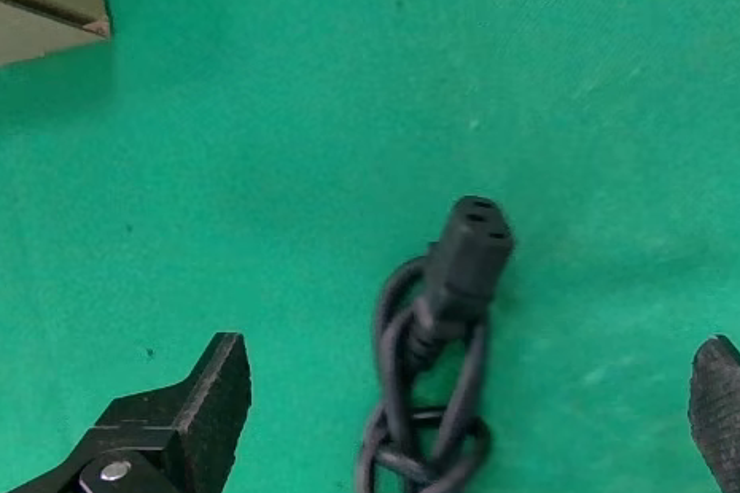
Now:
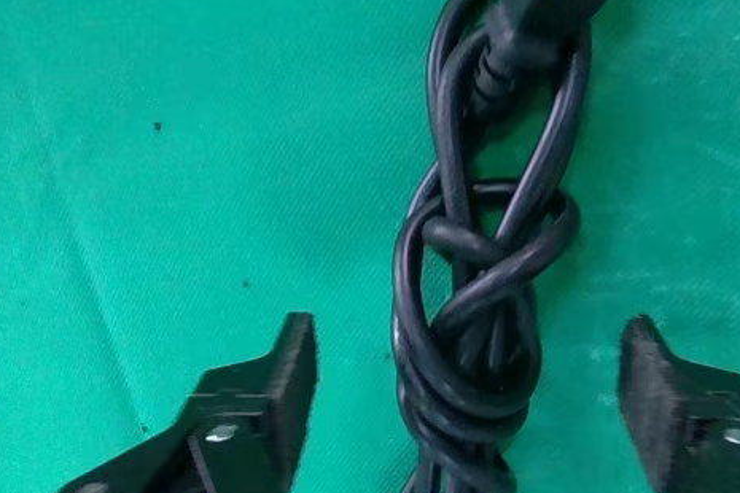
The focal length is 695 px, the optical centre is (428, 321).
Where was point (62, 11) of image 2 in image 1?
[82, 262]
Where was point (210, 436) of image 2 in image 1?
on the gripper
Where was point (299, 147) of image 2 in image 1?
[263, 379]
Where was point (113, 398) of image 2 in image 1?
out of view
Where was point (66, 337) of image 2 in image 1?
out of view
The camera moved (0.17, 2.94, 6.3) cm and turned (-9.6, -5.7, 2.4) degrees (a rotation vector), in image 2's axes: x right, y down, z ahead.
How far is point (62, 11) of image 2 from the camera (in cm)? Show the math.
Match in image 1: (82, 262)
Lens distortion: small
Without the rotation = (82, 262) rotated by (9.6, 5.7, -2.4) degrees = (152, 160)
Parallax in y = 160 - 11 = 149 px
Pixels from centre = 160 - 321 = -161 px
Depth = (focal length * move down - pixels from centre * move ahead) / parallax = (695 * 2.94 - (-161) * 6.3) / 149 = (2043.3 - (-1014.3)) / 149 = 3057.6 / 149 = 20.5 cm
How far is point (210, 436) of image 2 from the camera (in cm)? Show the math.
Match in image 1: it moves with the camera, so can't triangulate
Depth by eye: about 11.6 cm
